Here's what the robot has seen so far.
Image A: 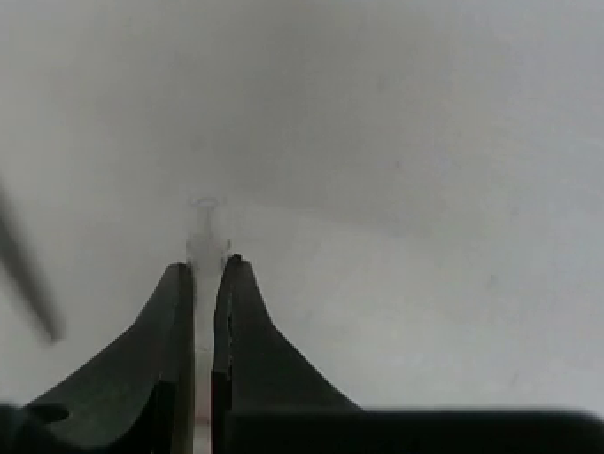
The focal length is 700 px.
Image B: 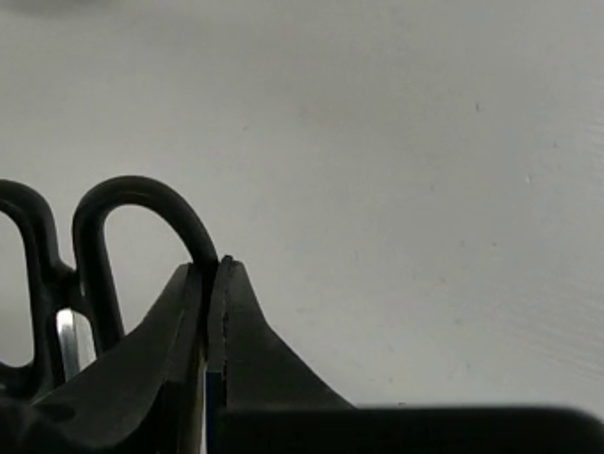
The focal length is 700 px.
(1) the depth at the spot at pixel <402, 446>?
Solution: 3.4 centimeters
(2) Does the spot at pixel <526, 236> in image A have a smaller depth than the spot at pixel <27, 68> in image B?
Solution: yep
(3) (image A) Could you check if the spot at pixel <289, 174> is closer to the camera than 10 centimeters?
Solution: nope
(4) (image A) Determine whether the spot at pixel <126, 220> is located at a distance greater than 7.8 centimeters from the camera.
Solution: yep
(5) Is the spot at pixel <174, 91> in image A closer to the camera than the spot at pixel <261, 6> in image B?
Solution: yep
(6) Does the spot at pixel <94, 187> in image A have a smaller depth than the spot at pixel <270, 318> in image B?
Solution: yep
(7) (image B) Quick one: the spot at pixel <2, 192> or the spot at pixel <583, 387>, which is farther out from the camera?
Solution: the spot at pixel <583, 387>
